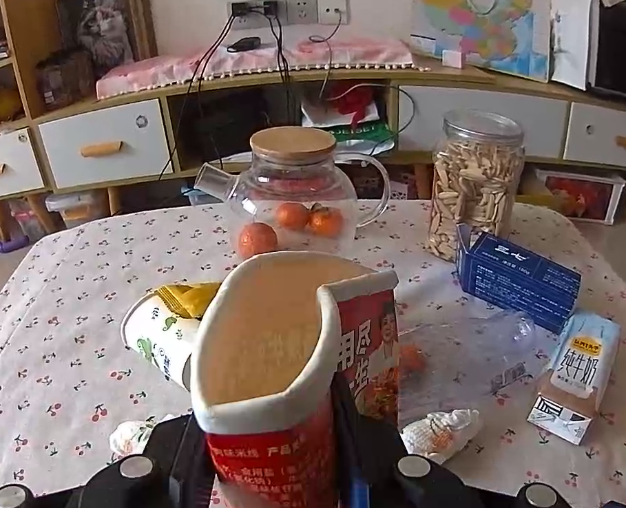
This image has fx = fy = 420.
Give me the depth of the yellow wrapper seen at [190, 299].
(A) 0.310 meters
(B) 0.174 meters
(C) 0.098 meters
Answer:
A
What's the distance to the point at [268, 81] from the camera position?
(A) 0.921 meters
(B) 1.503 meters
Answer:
A
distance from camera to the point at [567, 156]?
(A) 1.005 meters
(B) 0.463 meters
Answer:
A
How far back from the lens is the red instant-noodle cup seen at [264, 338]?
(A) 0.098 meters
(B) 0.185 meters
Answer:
A
